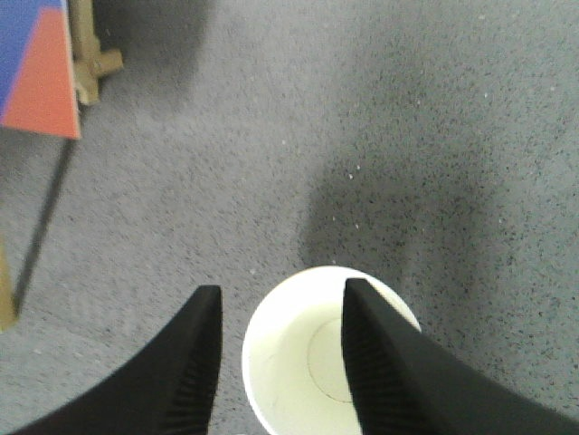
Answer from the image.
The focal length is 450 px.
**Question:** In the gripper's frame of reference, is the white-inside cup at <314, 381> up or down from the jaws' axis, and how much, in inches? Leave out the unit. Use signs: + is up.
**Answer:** -6.3

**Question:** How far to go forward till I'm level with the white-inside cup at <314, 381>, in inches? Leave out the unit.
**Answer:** 5.7

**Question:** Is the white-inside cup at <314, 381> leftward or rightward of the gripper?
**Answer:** right

